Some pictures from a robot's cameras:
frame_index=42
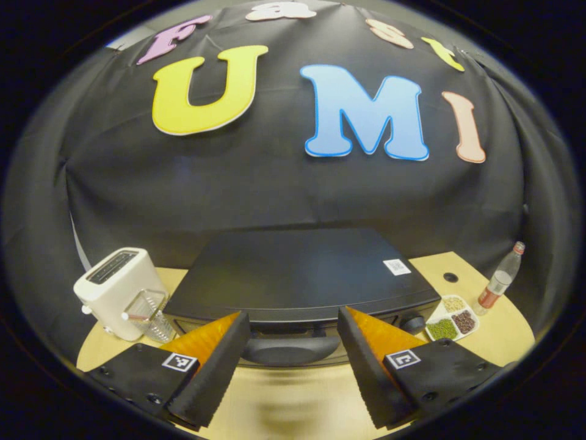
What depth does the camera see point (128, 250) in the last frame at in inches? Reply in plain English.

About 14.7 in.

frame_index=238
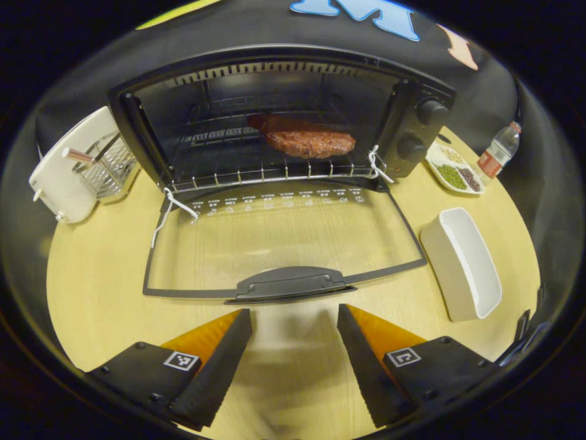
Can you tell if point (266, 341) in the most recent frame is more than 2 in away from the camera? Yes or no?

yes

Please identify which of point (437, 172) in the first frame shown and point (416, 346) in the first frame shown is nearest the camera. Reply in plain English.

Pretty sure it's point (416, 346) in the first frame shown.

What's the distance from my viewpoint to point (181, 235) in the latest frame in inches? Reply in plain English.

Roughly 8.3 in.

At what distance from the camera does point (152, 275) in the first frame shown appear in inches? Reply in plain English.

It's roughly 15.0 in from the lens.

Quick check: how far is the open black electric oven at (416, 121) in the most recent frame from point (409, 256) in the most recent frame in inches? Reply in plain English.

Approximately 6.8 in.

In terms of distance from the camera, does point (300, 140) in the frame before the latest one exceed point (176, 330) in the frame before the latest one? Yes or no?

yes

